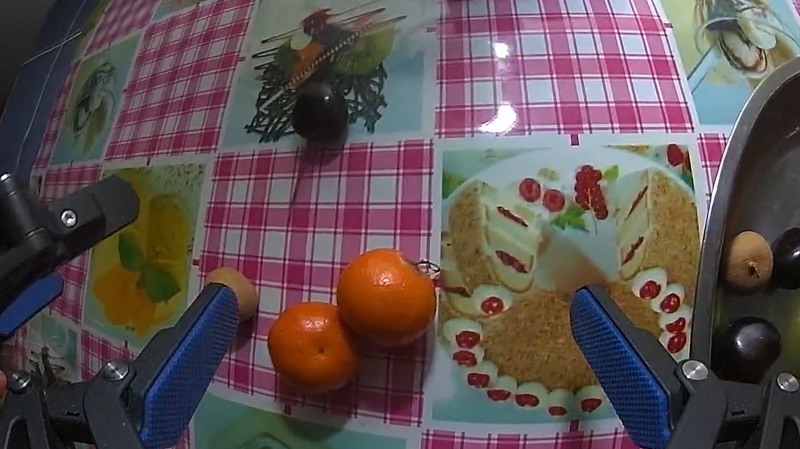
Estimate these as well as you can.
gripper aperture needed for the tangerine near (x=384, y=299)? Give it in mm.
Somewhere near 34 millimeters.
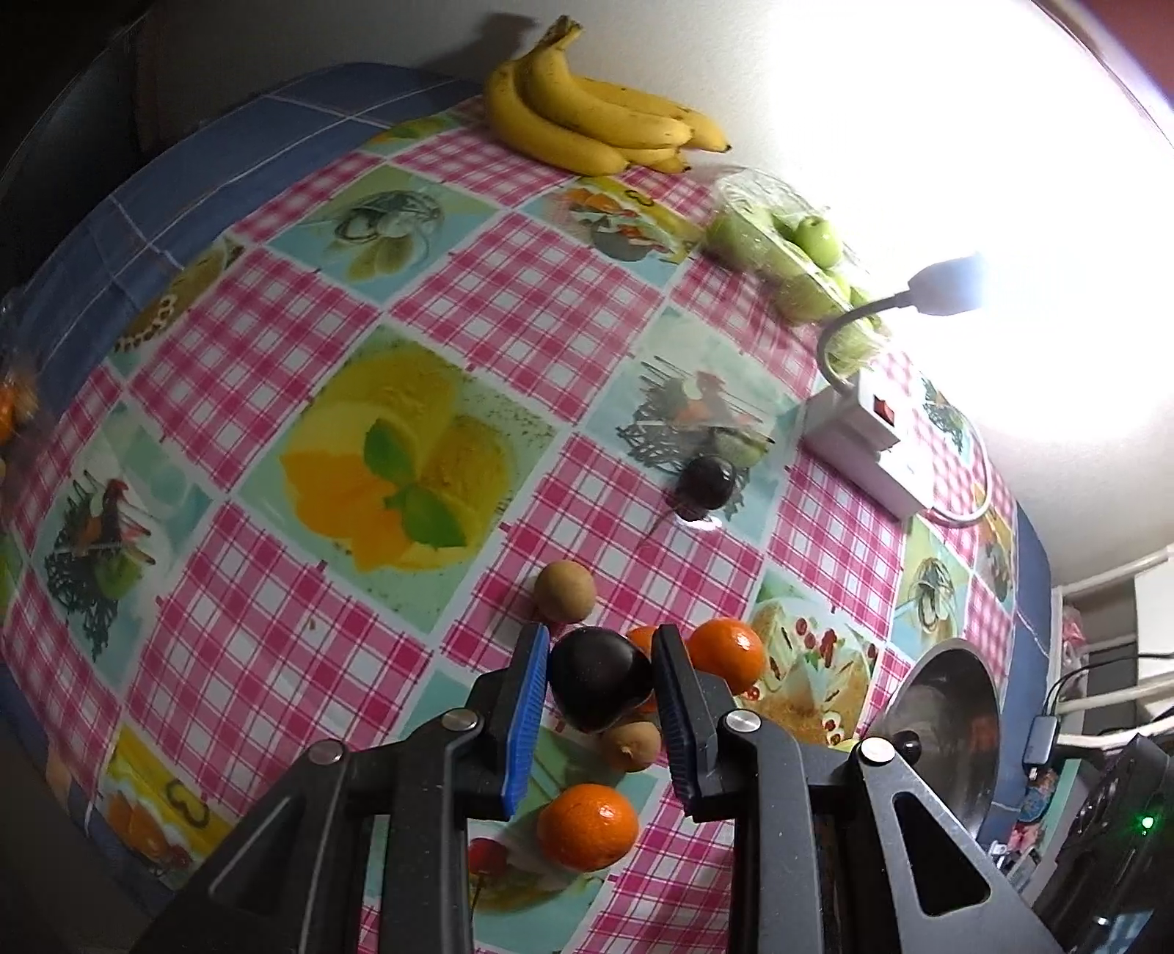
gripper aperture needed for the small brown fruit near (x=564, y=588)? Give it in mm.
Somewhere near 24 millimeters.
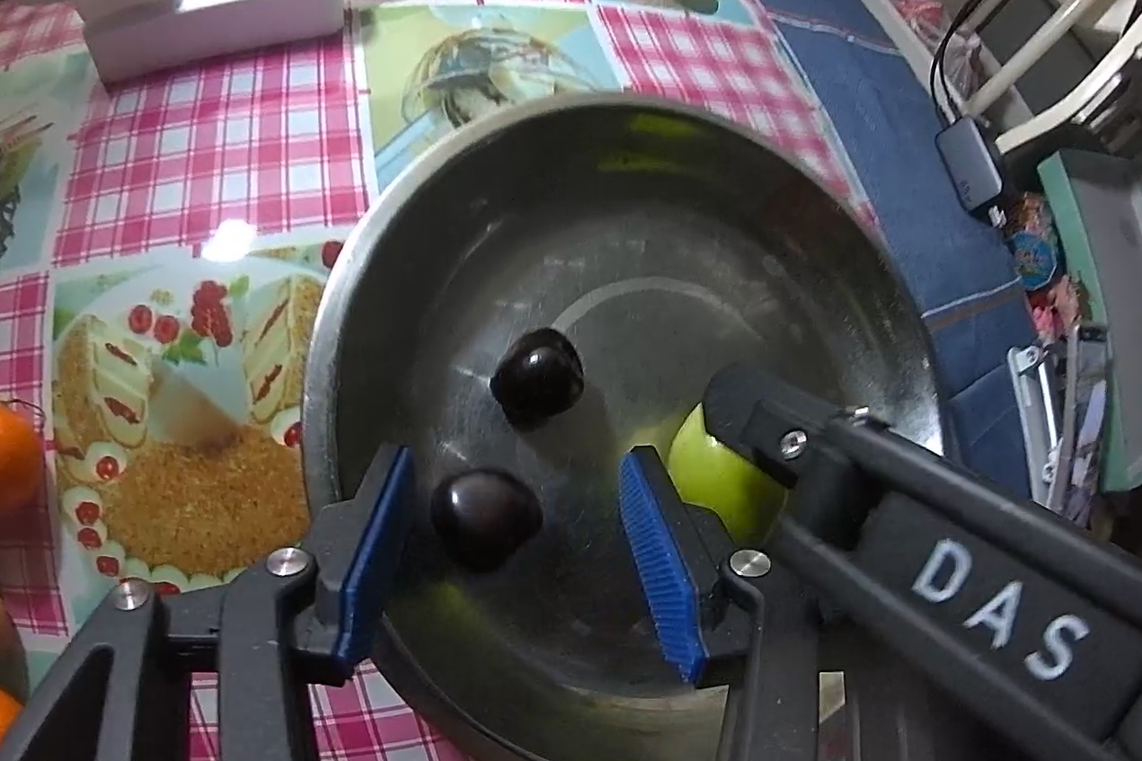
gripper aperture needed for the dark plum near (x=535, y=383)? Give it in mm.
Somewhere near 26 millimeters.
